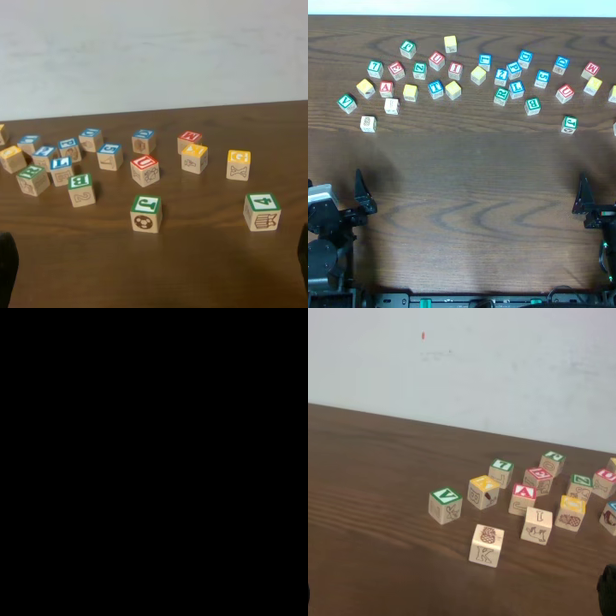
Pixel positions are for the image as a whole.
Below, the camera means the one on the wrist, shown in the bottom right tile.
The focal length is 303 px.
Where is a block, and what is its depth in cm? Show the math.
Location: (524, 497)
Edge pixels: (520, 515), (526, 486)
Apparent size = sqrt((526 - 520)^2 + (515 - 486)^2) = 30 px
Actual size: about 3.8 cm
Depth = focal length * actual size / apparent size = 303 * 3.8 / 30 = 38.4 cm
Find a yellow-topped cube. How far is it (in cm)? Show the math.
Location: (483, 490)
Edge pixels: (479, 509), (486, 474)
Apparent size = sqrt((486 - 479)^2 + (509 - 474)^2) = 36 px
Actual size: about 4.8 cm
Depth = focal length * actual size / apparent size = 303 * 4.8 / 36 = 40.4 cm
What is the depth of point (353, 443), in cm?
52.9
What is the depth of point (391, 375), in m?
0.61
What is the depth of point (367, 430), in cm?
58.0
